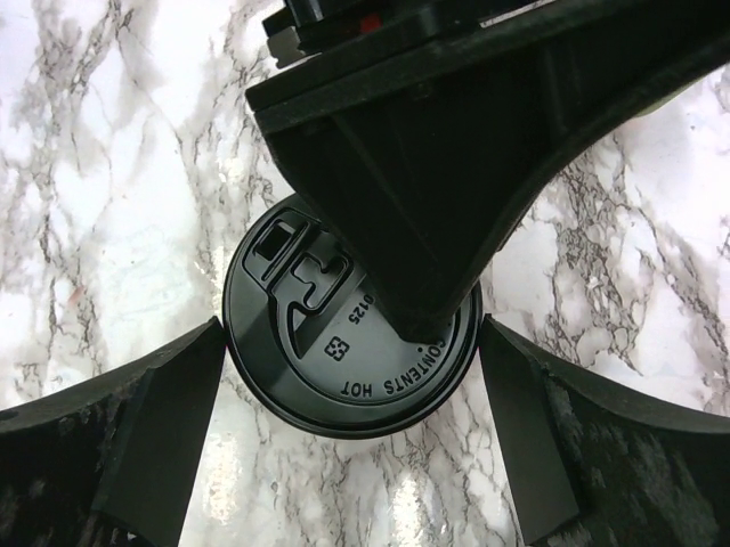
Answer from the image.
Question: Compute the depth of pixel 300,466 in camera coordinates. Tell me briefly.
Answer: I'd say 24.6 cm.

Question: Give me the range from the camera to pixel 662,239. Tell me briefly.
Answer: Maybe 27.0 cm.

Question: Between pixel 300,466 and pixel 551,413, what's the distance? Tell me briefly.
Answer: Just about 18.9 cm.

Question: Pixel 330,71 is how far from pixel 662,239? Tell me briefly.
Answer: Close to 26.5 cm.

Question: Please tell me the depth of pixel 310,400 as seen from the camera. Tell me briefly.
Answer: Roughly 13.8 cm.

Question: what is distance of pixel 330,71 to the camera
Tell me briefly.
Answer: Somewhere near 8.2 cm.

